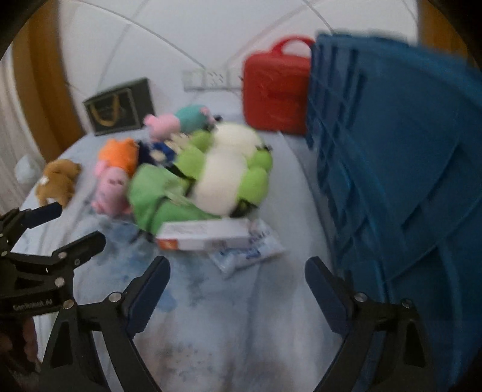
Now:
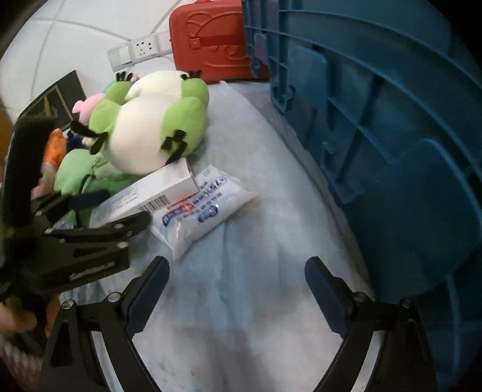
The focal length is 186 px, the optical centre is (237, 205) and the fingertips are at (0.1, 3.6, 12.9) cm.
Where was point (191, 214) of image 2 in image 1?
[242, 252]
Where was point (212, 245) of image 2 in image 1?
[250, 274]
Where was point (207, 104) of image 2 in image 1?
[270, 174]
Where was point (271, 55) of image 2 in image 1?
[323, 146]
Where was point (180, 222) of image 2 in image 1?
[234, 255]
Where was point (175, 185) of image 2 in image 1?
[237, 237]
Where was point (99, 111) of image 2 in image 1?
[188, 157]
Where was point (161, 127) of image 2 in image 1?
[237, 189]
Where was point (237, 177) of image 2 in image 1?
[277, 232]
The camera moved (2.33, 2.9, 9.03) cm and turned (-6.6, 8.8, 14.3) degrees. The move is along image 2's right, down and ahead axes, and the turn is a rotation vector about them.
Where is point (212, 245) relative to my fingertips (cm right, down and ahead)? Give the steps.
In image 1: (250, 274)
Lens distortion: too large to triangulate
Estimated depth ~ 17.3 cm
Right of the camera = (x - centre x) * depth / focal length = (212 - 237) * 17.3 / 186 = -2.3 cm
Down from the camera = (y - centre y) * depth / focal length = (245 - 205) * 17.3 / 186 = 3.7 cm
Offset = (right, down, depth) - fingertips = (-2.3, 3.7, 17.3) - (0.1, 3.6, 12.9) = (-2.4, 0.1, 4.4) cm
Would the fingertips close on that exact spot? no
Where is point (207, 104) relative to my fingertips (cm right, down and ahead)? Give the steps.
In image 1: (270, 174)
Lens distortion: too large to triangulate
Estimated depth ~ 18.9 cm
Right of the camera ~ -3.5 cm
Down from the camera ~ -11.6 cm
Offset = (right, down, depth) - fingertips = (-3.5, -11.6, 18.9) - (0.1, 3.6, 12.9) = (-3.6, -15.2, 6.0) cm
Would the fingertips close on that exact spot? no
